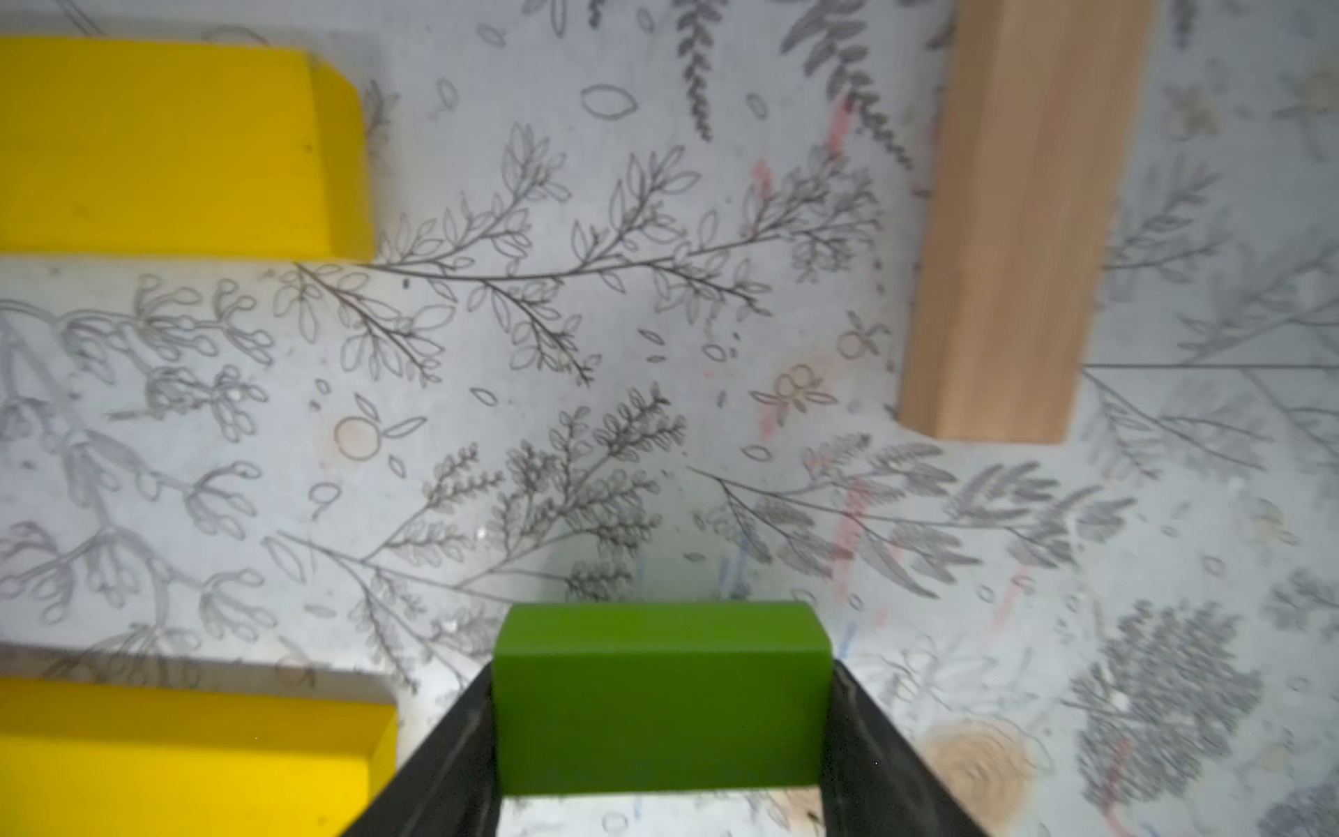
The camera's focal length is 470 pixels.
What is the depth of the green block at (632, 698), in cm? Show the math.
Physical size ≈ 6.0 cm
Edge pixels: (493, 700), (828, 696)
Size in the image = √((828 - 493)² + (700 - 696)²) = 335 px
Distance from the camera = focal length · physical size / size in the image = 470 · 6.0 / 335 = 8.4 cm
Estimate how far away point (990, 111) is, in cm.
8.5
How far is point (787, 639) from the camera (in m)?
0.085
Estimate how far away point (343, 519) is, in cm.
10.3
